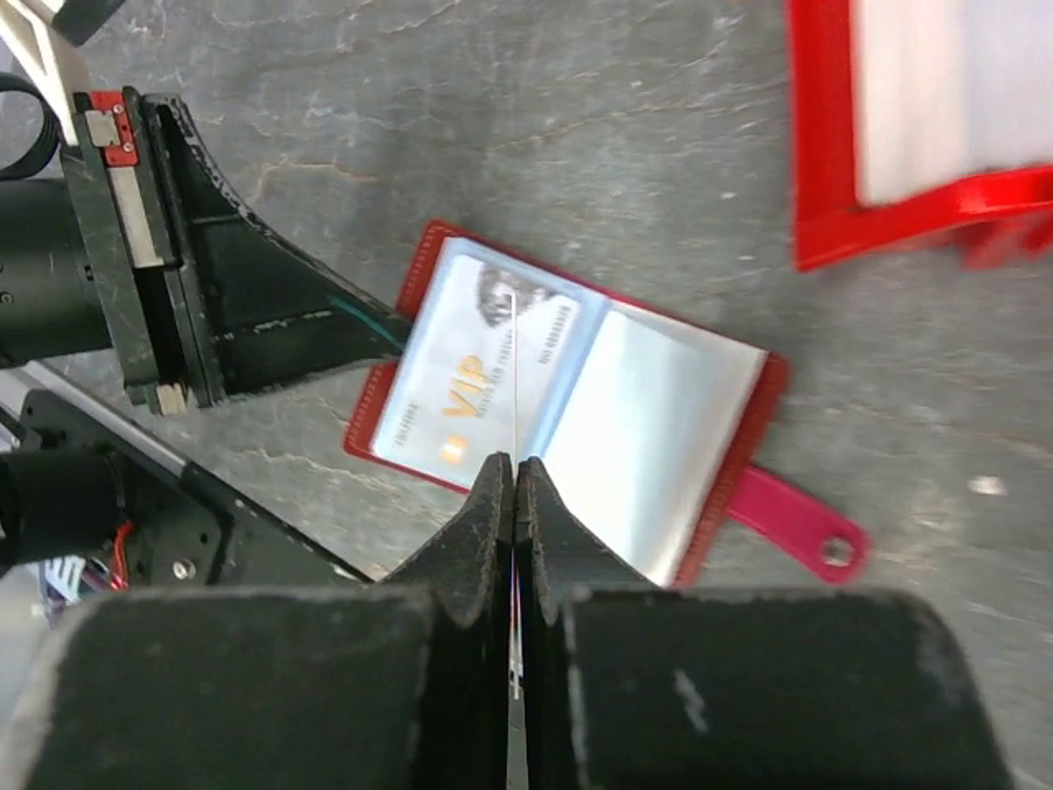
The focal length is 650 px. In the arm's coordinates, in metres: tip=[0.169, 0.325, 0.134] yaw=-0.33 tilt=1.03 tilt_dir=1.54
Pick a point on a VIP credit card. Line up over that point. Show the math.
VIP credit card: at (466, 377)
Where the gripper would land: (640, 461)
Gap right in the image ~ -0.068 m
Gap up in the image ~ 0.034 m
Image right, in the arm's axes = (cos(yaw), sin(yaw)) = (cos(-0.33), sin(-0.33)) = (0.946, -0.324)
Image up, in the arm's axes = (-sin(yaw), cos(yaw)) = (0.324, 0.946)
Move = gap right * image right + gap up * image up = -0.068 * (0.946, -0.324) + 0.034 * (0.324, 0.946) = (-0.053, 0.054) m
Goal = tip + move = (0.169, 0.325) + (-0.053, 0.054) = (0.116, 0.379) m
Distance to move = sqrt((-0.053)**2 + 0.054**2) = 0.076 m
Lined up to begin with (within 0.02 m)? 0.076 >= 0.02, so no
